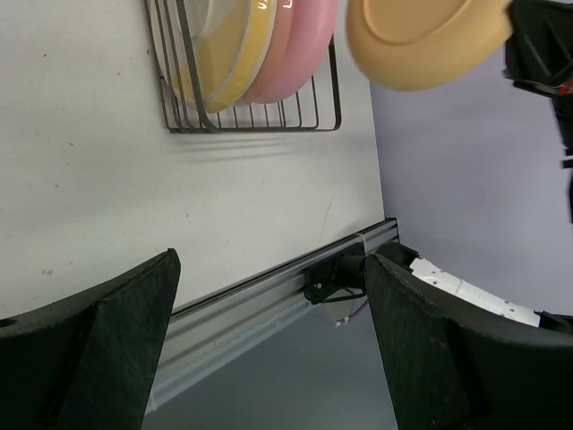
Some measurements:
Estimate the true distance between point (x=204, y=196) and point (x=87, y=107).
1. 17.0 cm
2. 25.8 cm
1. 17.0 cm
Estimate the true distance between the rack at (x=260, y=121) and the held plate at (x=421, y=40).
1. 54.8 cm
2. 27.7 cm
2. 27.7 cm
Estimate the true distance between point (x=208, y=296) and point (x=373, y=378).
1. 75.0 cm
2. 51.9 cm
2. 51.9 cm
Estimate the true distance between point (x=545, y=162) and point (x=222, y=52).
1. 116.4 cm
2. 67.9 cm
2. 67.9 cm
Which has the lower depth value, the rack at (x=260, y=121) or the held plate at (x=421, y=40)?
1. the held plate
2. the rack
1. the held plate
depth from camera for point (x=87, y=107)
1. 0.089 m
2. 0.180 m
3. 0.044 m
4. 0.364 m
4. 0.364 m
